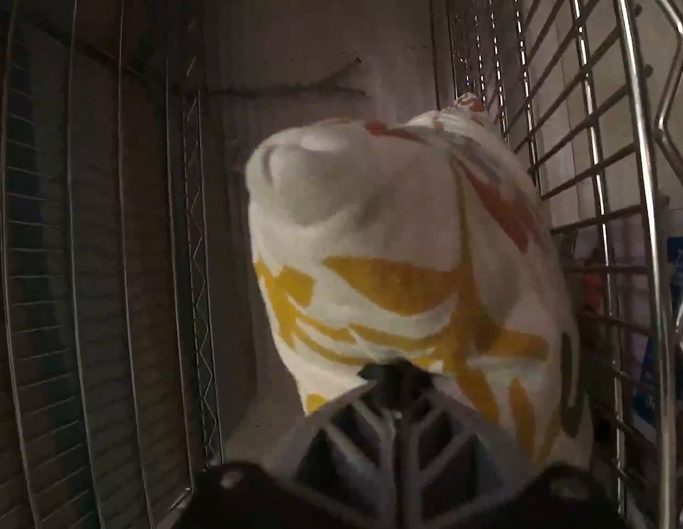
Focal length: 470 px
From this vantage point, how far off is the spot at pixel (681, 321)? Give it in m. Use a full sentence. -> The picture puts the spot at pixel (681, 321) at a depth of 0.124 m.
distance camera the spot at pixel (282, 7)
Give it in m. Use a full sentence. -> The spot at pixel (282, 7) has a depth from the camera of 0.741 m.
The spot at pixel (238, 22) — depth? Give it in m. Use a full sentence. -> From the viewpoint of this photo, the spot at pixel (238, 22) is 0.749 m away.
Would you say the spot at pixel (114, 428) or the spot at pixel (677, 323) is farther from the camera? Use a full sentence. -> In this photo, of the spot at pixel (114, 428) and the spot at pixel (677, 323), the more distant one is the spot at pixel (114, 428).
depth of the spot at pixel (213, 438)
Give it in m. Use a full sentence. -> Measured from the camera, the spot at pixel (213, 438) is 0.623 m away.
